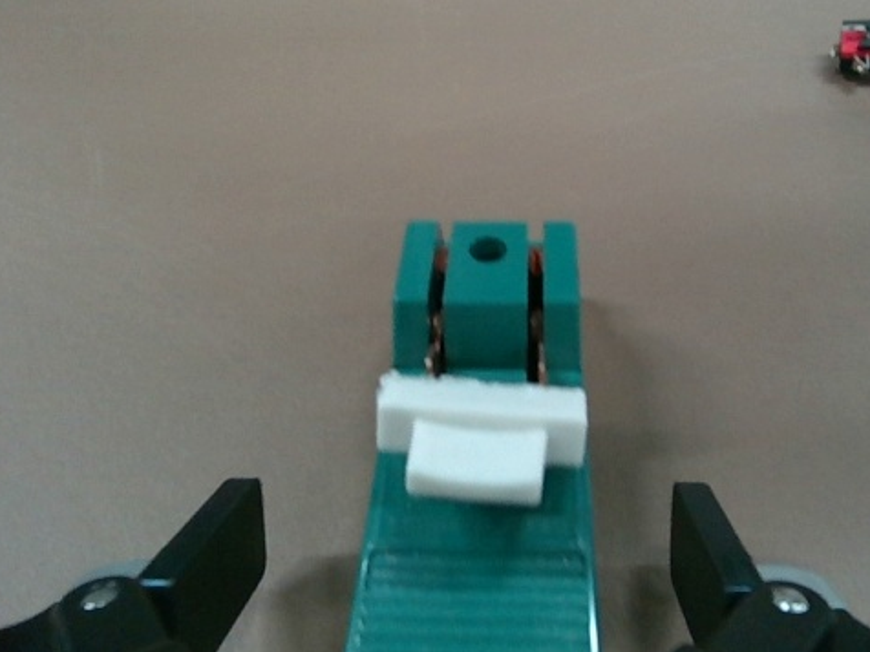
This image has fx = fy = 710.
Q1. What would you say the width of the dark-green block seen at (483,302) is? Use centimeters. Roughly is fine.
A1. 2 centimeters or so.

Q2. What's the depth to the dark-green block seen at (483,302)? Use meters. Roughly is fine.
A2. Around 0.15 meters.

